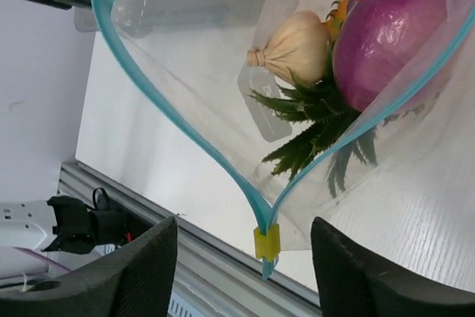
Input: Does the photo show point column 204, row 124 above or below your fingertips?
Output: above
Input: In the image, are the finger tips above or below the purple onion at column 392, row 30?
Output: below
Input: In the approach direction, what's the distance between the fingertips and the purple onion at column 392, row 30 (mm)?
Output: 107
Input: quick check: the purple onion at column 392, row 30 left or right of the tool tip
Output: right
